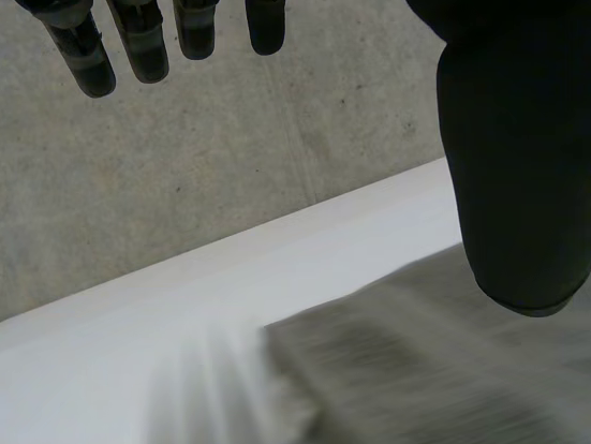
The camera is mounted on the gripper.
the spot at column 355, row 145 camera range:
29.2 inches.
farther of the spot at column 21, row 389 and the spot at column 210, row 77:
The spot at column 210, row 77.
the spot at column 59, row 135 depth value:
23.6 inches.
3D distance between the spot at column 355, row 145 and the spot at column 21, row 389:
23.0 inches.
